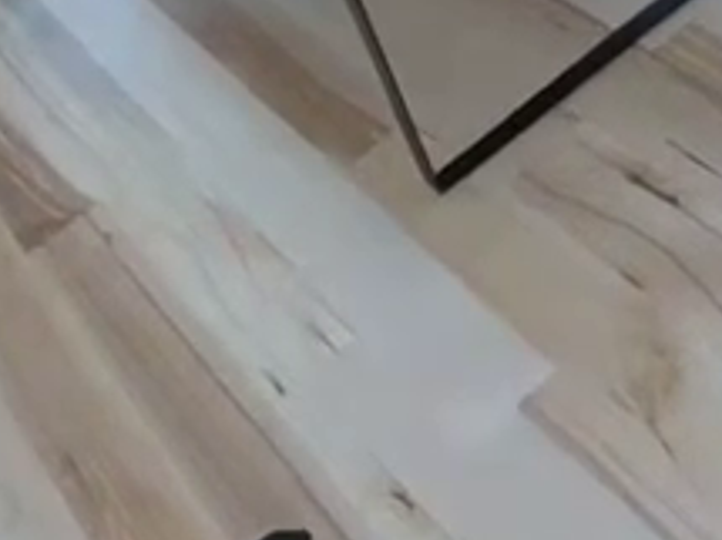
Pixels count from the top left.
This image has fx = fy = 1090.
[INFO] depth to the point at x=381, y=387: 41.4 centimeters
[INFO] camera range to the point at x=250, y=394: 43.2 centimeters
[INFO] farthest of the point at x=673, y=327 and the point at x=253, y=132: the point at x=253, y=132
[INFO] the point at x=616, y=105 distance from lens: 46.1 centimeters
